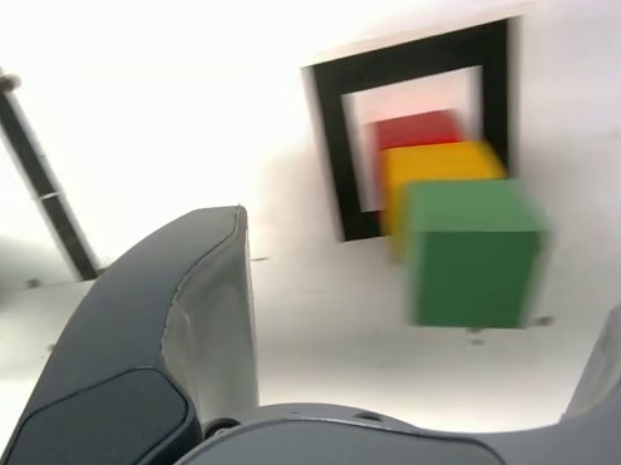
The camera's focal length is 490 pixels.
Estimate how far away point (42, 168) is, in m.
0.310
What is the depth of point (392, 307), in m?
0.322
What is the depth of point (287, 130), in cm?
27.0
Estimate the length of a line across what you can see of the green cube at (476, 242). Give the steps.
Physical span: about 5.0 cm
Edges: (476, 181), (476, 326)
Span in the image = 326 - 181 = 145 px
